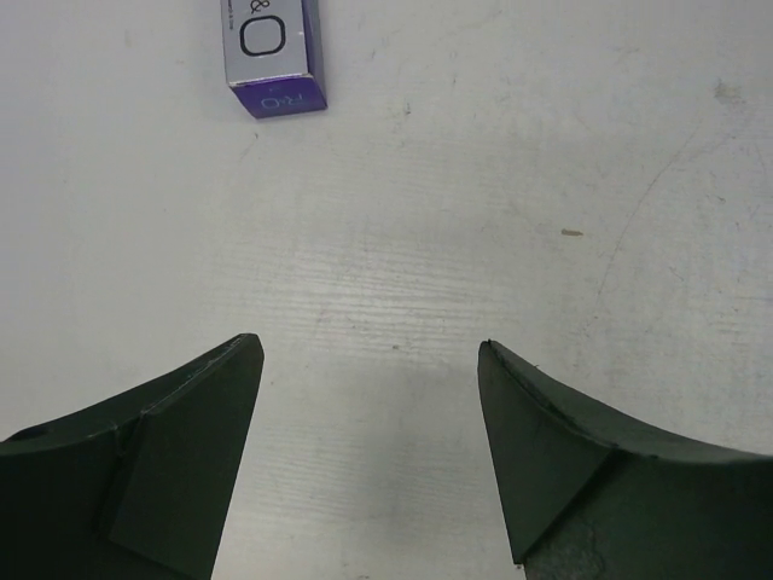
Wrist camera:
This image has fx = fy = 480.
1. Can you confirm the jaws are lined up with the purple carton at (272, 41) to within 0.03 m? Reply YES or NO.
NO
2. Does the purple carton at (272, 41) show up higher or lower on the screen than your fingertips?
higher
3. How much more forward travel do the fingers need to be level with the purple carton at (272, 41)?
approx. 19.1 cm
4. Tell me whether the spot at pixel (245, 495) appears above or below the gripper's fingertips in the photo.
below
